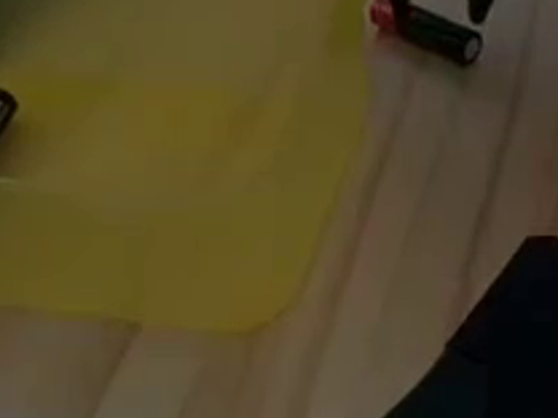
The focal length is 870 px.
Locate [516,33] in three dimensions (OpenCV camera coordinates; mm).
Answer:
(94, -70, 335)

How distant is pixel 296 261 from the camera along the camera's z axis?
10.49 inches

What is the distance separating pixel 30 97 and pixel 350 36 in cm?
14.2

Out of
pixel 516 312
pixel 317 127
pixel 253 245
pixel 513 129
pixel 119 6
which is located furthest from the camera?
pixel 119 6

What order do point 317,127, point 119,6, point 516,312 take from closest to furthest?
point 516,312, point 317,127, point 119,6

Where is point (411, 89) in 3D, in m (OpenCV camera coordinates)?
(0.050, -0.045, 0.324)

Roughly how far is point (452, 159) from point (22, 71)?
0.18 m

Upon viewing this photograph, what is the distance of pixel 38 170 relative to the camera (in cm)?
33.4

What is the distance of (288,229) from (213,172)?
0.07 meters

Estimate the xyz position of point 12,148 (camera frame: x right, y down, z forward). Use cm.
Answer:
(-9.3, -2.3, 34.6)

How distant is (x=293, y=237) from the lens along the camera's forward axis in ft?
0.86

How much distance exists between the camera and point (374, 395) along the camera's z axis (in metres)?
0.24

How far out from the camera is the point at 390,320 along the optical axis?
0.839 feet

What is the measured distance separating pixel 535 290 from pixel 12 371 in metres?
0.22

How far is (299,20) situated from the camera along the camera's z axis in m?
0.31

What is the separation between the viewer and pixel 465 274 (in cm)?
26.1

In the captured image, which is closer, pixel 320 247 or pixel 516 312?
pixel 516 312

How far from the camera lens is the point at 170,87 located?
1.157 feet

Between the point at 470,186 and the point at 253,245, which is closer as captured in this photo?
the point at 253,245

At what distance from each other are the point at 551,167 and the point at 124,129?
15.7 cm

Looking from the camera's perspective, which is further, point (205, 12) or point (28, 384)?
point (205, 12)

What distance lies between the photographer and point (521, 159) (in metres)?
0.29
